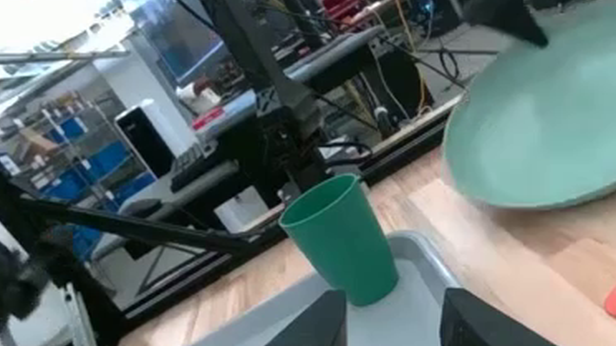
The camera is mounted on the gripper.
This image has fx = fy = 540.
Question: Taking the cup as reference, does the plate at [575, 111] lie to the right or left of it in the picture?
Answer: right

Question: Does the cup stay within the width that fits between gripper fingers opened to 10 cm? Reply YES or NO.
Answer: YES

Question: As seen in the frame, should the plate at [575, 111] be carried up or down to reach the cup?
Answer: down

